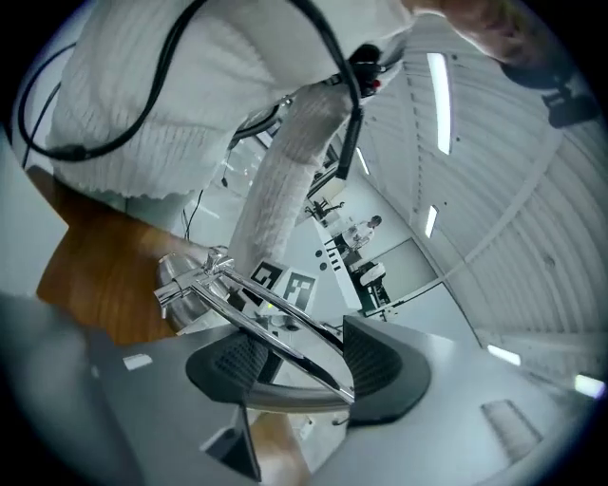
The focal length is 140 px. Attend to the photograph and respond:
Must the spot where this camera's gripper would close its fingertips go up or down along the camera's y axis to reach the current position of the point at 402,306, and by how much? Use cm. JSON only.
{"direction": "down", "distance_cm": 69.3}

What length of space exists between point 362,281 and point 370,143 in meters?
3.786

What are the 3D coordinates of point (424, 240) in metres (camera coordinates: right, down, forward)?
(3.443, -0.131, 3.418)

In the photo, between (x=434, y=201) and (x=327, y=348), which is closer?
(x=327, y=348)

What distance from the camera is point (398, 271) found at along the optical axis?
369.2 centimetres

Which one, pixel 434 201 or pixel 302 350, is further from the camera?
pixel 434 201

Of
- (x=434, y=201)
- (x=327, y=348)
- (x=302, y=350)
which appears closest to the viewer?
(x=302, y=350)

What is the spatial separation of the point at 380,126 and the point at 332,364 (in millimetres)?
4521

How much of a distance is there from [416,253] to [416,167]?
97.28 inches

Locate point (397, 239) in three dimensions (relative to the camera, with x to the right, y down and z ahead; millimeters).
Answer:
(2836, -168, 3913)

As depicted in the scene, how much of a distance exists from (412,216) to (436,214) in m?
1.381

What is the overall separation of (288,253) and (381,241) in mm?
3291

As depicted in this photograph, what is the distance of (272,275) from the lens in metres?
0.179

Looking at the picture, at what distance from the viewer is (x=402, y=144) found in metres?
2.188

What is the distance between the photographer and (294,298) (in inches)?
7.44

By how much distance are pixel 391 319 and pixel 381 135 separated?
3.721 m

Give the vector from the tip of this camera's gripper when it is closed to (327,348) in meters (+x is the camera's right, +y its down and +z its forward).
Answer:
(0.327, 1.385, 1.618)

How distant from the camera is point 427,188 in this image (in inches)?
90.75

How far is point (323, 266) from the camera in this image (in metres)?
1.769

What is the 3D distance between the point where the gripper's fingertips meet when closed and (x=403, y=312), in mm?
1940

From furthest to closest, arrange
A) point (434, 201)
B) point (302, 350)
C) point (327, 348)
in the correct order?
point (434, 201) → point (327, 348) → point (302, 350)

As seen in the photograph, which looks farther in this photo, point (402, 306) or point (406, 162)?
point (406, 162)

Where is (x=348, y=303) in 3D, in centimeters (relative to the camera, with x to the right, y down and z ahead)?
(48.6, 64.3, 148.6)

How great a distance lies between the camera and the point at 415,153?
197.6 centimetres

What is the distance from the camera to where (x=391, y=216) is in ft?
13.610

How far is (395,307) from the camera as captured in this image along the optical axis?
1.528 meters
